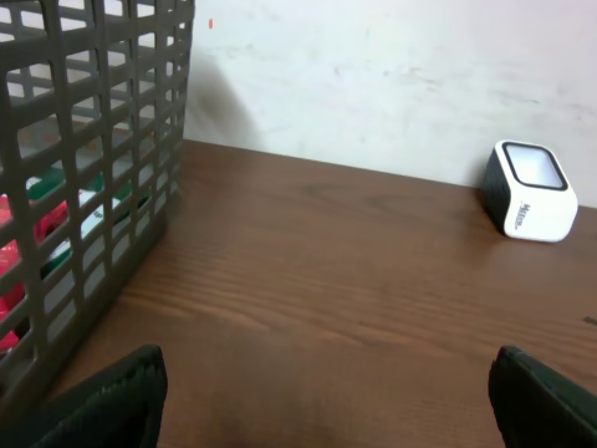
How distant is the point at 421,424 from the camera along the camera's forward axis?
26.2cm

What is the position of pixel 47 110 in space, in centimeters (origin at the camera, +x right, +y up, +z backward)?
(-11.2, 5.1, -18.8)

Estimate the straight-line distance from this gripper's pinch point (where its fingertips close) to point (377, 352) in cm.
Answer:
23.2

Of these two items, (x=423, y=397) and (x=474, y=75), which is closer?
(x=423, y=397)

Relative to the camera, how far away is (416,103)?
554 millimetres

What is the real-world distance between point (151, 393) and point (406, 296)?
0.308 m

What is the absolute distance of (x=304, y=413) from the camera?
0.262 meters

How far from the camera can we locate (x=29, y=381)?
0.770 feet

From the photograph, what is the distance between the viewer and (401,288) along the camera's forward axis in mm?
380

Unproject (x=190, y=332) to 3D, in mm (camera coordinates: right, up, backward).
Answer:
(-80, -82, -310)

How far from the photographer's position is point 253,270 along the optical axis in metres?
0.381

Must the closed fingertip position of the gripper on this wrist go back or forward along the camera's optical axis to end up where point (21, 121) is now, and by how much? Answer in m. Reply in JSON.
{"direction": "forward", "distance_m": 0.076}

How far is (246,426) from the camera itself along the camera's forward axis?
25.2 centimetres

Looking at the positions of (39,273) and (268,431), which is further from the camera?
(268,431)

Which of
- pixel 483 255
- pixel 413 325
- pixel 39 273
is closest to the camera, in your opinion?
pixel 39 273

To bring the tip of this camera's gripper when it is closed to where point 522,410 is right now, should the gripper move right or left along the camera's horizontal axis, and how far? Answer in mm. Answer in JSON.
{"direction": "right", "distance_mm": 39}

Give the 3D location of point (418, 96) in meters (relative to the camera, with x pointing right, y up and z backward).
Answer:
(0.167, 0.177, -0.549)

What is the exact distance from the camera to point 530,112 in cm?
53.7

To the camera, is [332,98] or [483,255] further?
[332,98]

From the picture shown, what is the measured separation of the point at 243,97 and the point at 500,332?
0.448 meters

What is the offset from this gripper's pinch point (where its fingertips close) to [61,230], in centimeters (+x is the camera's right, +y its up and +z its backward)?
(-13.5, 3.0, -13.4)

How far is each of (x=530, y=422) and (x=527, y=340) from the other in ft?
1.022

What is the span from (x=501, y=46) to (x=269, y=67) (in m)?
0.307

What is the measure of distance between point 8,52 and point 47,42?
0.090 ft

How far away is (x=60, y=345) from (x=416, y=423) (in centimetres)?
23.4

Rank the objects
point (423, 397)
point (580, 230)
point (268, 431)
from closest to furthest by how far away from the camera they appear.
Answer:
point (268, 431), point (423, 397), point (580, 230)

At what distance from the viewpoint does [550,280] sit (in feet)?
1.366
